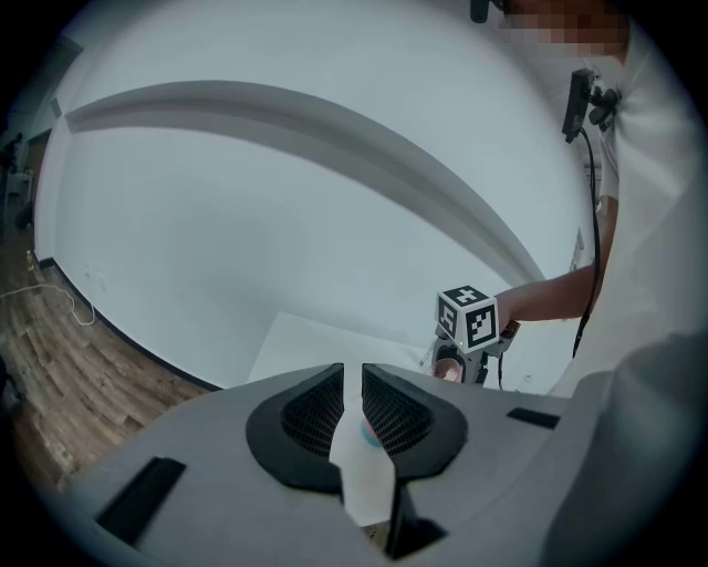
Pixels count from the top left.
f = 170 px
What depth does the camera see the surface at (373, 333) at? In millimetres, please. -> Along the camera's viewing axis, the surface at (373, 333) is 779 mm out.
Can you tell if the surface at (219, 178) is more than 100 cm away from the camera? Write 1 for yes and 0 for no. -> 0
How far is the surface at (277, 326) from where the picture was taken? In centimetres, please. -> Measured from the camera, the surface at (277, 326) is 52.6 cm away.
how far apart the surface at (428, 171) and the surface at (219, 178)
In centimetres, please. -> The direct distance between the surface at (428, 171) and the surface at (219, 178) works out to 82.2 cm.
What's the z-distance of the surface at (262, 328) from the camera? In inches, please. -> Measured from the camera, the surface at (262, 328) is 26.6 in away.
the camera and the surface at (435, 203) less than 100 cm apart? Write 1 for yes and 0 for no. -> 1
